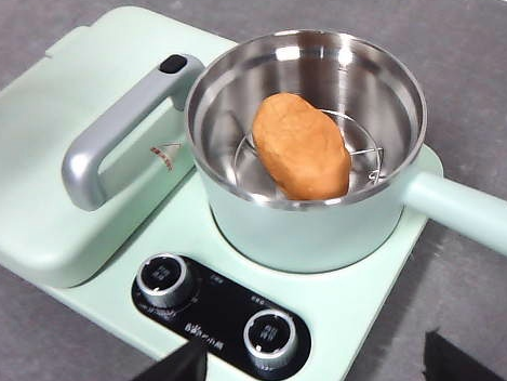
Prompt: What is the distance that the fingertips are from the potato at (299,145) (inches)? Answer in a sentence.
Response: Right now, the potato at (299,145) is 8.0 inches from the gripper tips.

